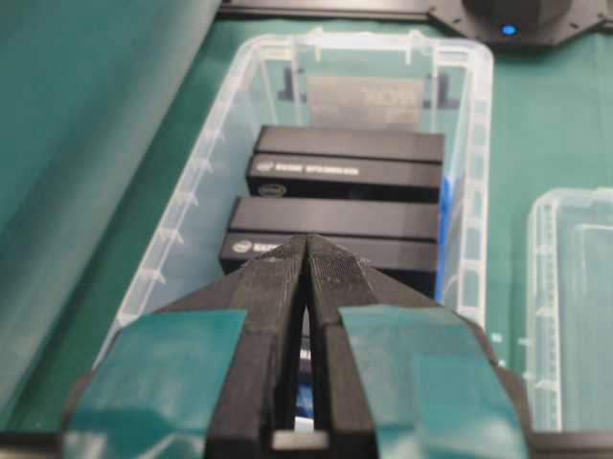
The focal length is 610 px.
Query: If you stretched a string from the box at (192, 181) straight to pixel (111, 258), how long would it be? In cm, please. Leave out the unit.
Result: 21.1
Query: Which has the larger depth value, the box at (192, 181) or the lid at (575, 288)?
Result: lid
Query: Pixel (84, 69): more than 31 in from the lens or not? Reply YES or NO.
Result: NO
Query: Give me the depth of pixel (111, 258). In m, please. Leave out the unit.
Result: 0.576
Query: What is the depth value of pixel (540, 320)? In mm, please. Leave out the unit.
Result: 475
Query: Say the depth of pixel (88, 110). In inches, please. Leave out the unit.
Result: 21.7
